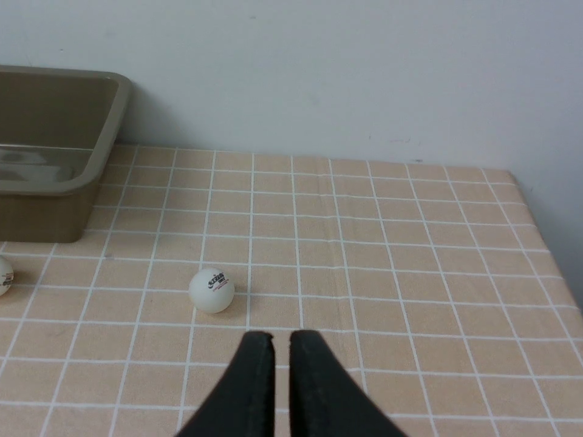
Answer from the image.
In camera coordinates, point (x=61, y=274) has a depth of 50.5 cm.
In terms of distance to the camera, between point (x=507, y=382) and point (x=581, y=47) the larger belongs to point (x=581, y=47).
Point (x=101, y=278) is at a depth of 50.5 cm.
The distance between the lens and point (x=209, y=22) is 59.2 cm.
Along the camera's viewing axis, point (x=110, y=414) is 40.4 cm out.
